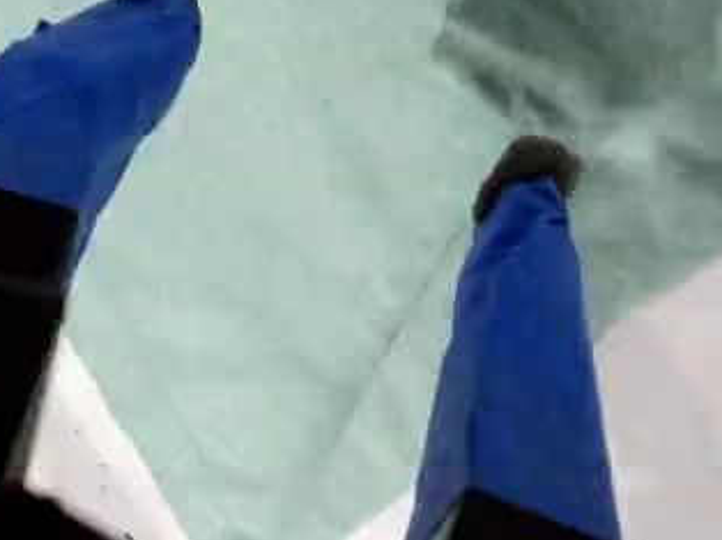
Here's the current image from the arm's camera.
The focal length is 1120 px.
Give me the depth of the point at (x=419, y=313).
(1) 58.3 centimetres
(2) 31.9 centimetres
(2)
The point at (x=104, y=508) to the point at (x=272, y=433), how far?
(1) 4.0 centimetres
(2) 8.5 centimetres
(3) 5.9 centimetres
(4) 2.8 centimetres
(2)
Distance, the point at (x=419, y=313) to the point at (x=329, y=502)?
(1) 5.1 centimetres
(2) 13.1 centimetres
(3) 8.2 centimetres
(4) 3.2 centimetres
(3)
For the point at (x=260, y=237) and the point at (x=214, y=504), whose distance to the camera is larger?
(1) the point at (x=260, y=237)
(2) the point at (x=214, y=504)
(2)
